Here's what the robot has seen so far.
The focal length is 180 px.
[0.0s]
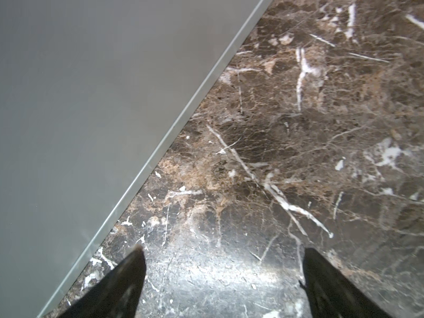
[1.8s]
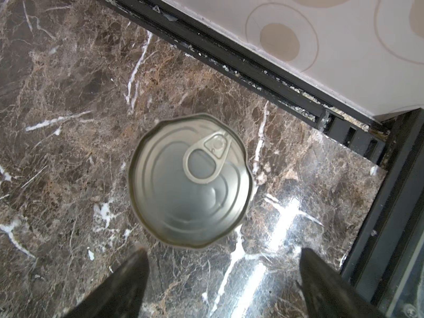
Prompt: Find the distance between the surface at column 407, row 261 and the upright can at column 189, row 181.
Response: About 253mm apart.

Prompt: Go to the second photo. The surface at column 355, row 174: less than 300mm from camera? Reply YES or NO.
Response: YES

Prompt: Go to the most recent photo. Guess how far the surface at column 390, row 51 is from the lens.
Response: That's 162mm.

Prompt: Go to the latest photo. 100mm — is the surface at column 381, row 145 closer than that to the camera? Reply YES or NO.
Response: NO

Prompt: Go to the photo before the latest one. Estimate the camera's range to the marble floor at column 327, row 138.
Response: Roughly 182mm from the viewpoint.

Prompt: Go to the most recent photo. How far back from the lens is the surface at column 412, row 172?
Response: The camera is 186mm from the surface at column 412, row 172.

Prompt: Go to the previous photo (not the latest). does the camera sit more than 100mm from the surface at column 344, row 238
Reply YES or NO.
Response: YES

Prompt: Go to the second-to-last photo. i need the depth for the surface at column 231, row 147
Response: It's about 206mm away.

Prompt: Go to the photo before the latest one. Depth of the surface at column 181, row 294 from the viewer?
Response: I'd say 203mm.

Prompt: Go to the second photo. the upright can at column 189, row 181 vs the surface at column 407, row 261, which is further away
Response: The surface at column 407, row 261 lies farther out.

